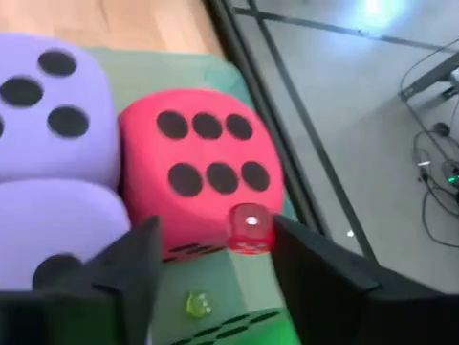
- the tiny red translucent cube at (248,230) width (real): 13 millimeters.
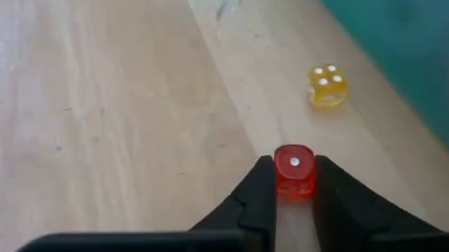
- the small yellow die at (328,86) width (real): 16 millimeters.
